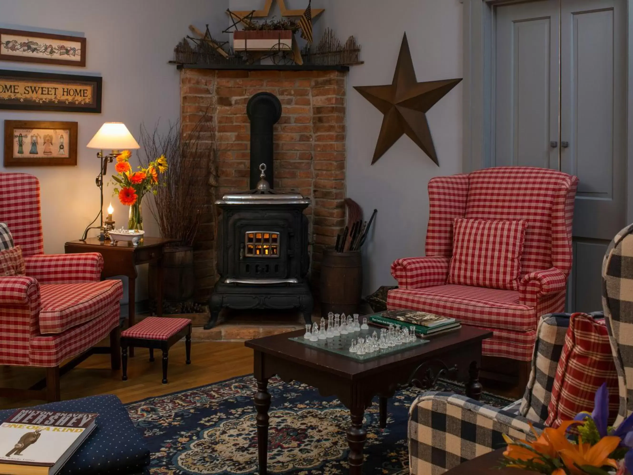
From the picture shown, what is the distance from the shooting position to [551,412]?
1476mm

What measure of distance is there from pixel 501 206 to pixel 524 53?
1053 mm

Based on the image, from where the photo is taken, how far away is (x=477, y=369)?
9.64 ft

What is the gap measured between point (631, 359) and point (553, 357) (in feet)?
0.90

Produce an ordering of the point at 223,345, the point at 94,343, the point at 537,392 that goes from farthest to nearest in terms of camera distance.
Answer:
the point at 223,345, the point at 94,343, the point at 537,392

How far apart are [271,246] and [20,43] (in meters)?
2.09

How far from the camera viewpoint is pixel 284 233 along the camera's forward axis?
4862 millimetres

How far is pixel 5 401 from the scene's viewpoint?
3589 mm

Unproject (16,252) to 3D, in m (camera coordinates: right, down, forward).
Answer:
(-1.59, 0.08, 3.79)

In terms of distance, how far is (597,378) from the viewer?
139 centimetres

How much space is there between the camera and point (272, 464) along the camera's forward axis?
2837 mm

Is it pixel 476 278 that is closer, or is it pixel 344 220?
pixel 476 278

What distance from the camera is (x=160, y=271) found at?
4.75 m

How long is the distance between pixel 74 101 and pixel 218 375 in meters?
2.19

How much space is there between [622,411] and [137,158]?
14.6ft

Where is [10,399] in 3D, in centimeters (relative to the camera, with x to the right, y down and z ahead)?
(-156, 82, 363)

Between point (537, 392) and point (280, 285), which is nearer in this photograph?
point (537, 392)

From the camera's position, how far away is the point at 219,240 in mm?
4971

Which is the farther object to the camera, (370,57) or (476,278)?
(370,57)

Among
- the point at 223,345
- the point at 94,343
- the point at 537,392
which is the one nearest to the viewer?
the point at 537,392

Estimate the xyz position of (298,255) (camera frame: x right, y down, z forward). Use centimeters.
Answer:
(-12, 12, 492)

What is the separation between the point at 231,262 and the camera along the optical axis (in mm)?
4906

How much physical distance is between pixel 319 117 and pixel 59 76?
6.22ft
